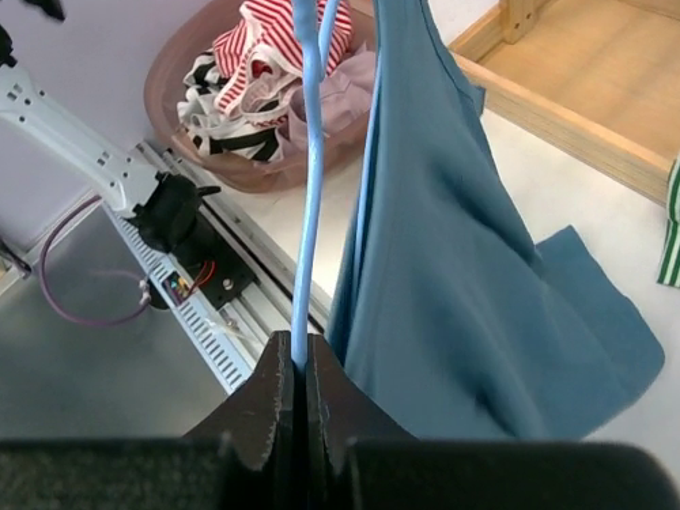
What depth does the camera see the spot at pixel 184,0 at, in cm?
Around 84.0 centimeters.
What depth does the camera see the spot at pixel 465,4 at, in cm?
Around 82.0 centimeters.
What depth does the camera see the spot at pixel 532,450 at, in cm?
Around 3.4 centimeters.
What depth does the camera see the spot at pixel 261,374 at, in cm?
Around 10.4 centimeters.
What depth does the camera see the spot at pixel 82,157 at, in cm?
Around 55.2 centimeters.
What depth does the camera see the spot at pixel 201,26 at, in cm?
Around 85.7 centimeters.
